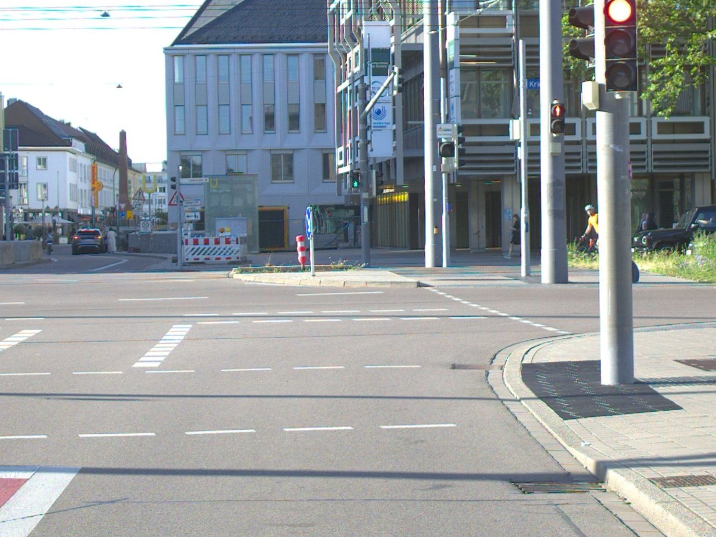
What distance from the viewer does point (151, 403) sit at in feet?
48.5

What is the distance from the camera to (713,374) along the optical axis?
17.0 m

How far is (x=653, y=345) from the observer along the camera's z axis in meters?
20.6

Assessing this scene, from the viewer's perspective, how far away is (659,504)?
9490 mm

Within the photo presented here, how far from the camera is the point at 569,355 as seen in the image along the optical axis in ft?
63.7

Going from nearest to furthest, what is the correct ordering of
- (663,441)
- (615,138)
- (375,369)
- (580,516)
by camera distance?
(580,516), (663,441), (375,369), (615,138)

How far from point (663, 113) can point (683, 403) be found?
58.9 m

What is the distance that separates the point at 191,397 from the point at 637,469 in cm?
557

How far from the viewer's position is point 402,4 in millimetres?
73804

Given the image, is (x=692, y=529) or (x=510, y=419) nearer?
(x=692, y=529)

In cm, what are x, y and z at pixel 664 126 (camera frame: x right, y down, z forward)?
(1153, -532, 7071)

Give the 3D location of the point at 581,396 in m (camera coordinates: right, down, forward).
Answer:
(1.82, 1.04, 15.39)

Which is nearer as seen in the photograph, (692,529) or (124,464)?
(692,529)

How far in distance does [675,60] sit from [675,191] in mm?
5989

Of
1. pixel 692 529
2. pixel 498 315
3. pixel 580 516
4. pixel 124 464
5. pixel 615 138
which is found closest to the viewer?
pixel 692 529

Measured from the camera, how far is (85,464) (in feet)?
37.4

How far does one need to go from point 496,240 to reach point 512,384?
62.8 m

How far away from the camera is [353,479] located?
35.3 ft

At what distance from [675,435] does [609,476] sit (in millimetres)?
1628

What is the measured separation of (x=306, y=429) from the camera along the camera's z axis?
43.3 feet

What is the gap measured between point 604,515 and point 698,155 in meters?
62.7

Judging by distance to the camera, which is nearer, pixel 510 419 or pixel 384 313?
pixel 510 419

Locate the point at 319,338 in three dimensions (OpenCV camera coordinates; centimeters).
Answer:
(-47, 83, 2257)
